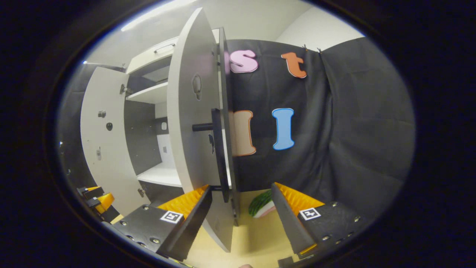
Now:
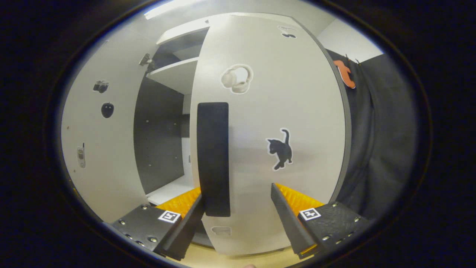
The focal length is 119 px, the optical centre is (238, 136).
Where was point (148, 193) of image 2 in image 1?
[137, 174]
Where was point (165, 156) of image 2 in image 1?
[146, 148]
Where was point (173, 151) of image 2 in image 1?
[151, 145]
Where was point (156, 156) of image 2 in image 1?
[141, 149]
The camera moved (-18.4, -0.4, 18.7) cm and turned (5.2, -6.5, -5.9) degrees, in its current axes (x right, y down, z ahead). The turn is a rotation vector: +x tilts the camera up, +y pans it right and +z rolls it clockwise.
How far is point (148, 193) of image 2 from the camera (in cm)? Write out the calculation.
In image 1: (137, 174)
Lens distortion: too large to triangulate
Depth by eye ≈ 24.6 cm
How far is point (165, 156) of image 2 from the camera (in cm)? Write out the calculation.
In image 1: (146, 148)
Lens distortion: too large to triangulate
Depth by eye ≈ 36.2 cm
